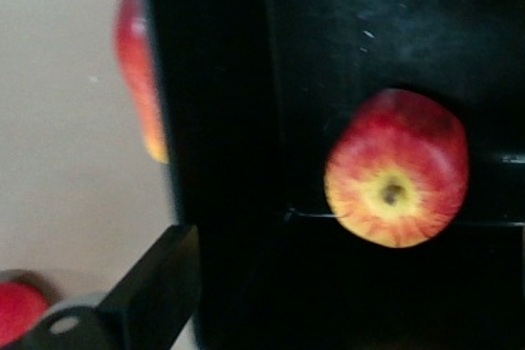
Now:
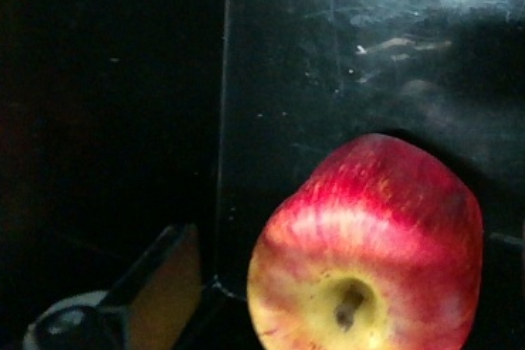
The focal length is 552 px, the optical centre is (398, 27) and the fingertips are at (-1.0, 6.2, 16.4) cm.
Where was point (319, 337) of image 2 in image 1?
[377, 212]
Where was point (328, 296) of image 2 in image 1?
[378, 188]
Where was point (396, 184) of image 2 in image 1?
[408, 117]
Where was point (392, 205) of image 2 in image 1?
[408, 129]
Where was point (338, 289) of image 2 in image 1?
[384, 183]
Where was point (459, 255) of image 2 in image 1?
[453, 151]
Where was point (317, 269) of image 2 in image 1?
[369, 173]
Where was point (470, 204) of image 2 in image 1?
[455, 123]
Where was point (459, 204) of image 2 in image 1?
[448, 123]
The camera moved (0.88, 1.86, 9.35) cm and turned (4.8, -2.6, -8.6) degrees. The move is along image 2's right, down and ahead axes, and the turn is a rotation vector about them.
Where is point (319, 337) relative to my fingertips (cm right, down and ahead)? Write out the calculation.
In image 1: (377, 212)
Lens distortion: small
Without the rotation = (377, 212) rotated by (-4.8, 2.6, 8.6) degrees = (370, 261)
Disparity in y = 261 - 337 = -76 px
Pixels from centre = 261 - 27 = 234 px
Depth = (focal length · move down - pixels from centre · move ahead) / disparity = (552 · 1.86 - 234 · 9.35) / (-76) = (1026.72 - 2187.9) / (-76) = -1161.18 / (-76) = 15.3 cm
Right of the camera = (x - centre x) · depth / focal length = (319 - 398) · 15.3 / 552 = -2.2 cm
Down from the camera = (y - centre y) · depth / focal length = (337 - 27) · 15.3 / 552 = 8.6 cm
Offset = (right, down, depth) - fingertips = (-2.2, 8.6, 15.3) - (-1.0, 6.2, 16.4) = (-1.2, 2.4, -1.1) cm
Is that point where the fingertips would close? no
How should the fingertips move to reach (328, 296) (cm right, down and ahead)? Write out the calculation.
In image 1: (378, 188)
Lens distortion: small
Without the rotation = (378, 188) rotated by (-4.8, 2.6, 8.6) degrees = (375, 236)
Disparity in y = 236 - 296 = -60 px
Pixels from centre = 236 - 27 = 209 px
Depth = (focal length · move down - pixels from centre · move ahead) / disparity = (552 · 1.86 - 209 · 9.35) / (-60) = (1026.72 - 1954.15) / (-60) = -927.43 / (-60) = 15.5 cm
Right of the camera = (x - centre x) · depth / focal length = (328 - 398) · 15.5 / 552 = -2.0 cm
Down from the camera = (y - centre y) · depth / focal length = (296 - 27) · 15.5 / 552 = 7.6 cm
Offset = (right, down, depth) - fingertips = (-2.0, 7.6, 15.5) - (-1.0, 6.2, 16.4) = (-1.0, 1.4, -0.9) cm
Is that point where the fingertips would close? maybe
